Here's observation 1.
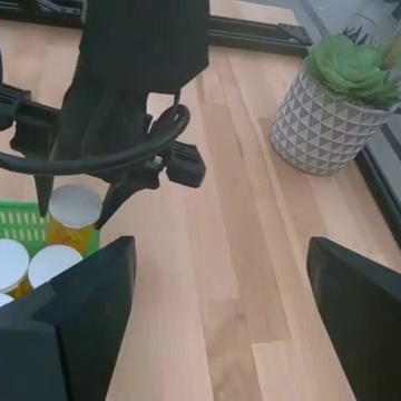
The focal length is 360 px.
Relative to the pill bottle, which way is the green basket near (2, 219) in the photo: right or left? left
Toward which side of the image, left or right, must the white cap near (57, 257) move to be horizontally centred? right
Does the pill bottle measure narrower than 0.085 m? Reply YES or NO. YES.
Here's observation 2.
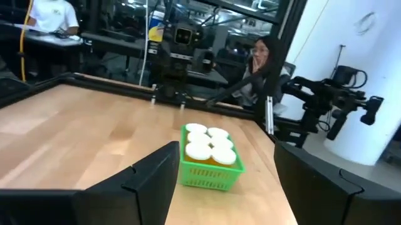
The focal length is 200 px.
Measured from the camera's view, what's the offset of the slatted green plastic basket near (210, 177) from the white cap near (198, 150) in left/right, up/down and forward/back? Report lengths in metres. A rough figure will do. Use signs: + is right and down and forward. 0.02, 0.05, 0.00
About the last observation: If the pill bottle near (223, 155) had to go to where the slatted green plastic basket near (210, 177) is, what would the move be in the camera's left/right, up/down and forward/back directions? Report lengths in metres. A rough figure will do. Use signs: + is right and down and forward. -0.02, 0.04, -0.01
